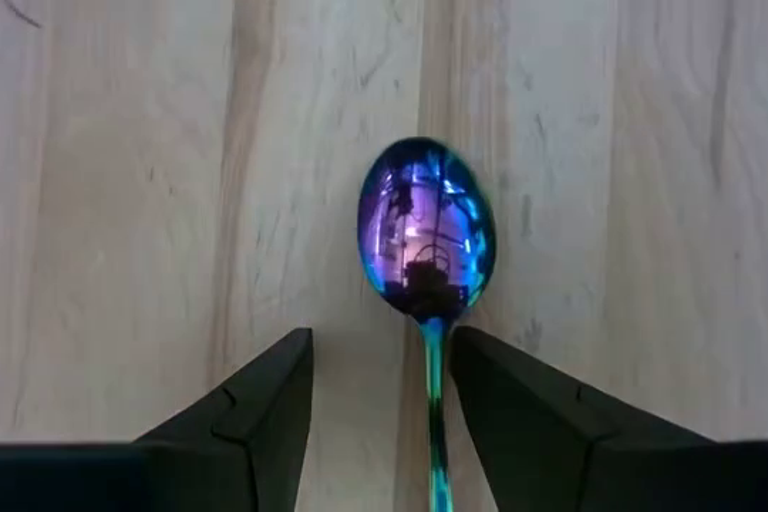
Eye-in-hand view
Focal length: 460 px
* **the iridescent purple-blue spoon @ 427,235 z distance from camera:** 9.2 cm
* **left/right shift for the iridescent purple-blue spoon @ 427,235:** right 0.8 cm
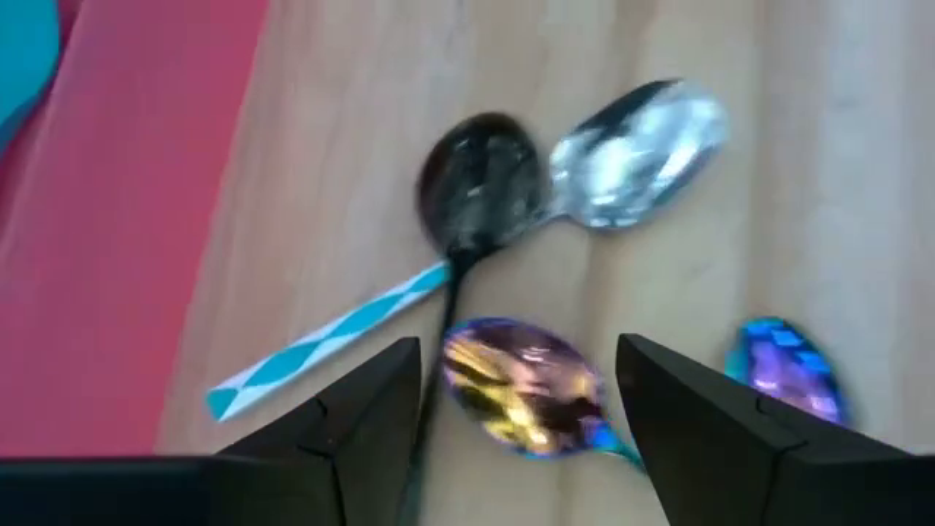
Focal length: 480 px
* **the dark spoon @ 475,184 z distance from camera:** 14.8 cm
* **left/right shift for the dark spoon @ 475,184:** left 0.9 cm
